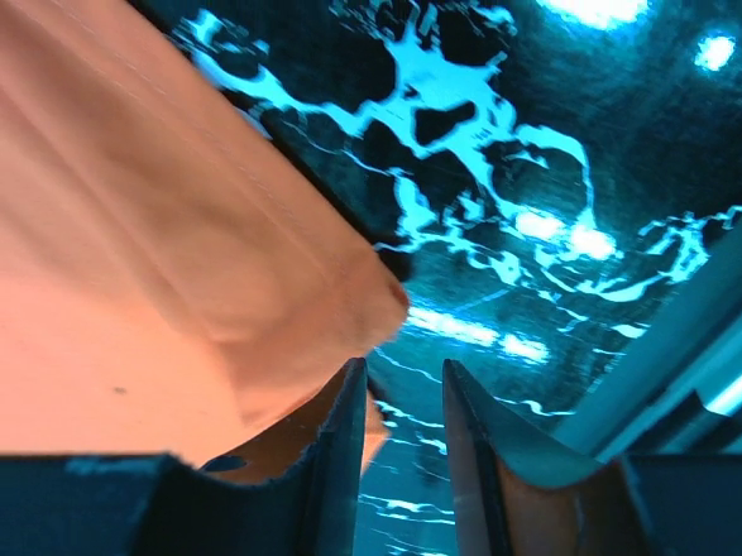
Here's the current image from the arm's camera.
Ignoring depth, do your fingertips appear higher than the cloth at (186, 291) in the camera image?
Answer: nope
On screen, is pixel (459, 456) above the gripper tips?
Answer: nope
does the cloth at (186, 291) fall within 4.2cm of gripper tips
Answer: nope
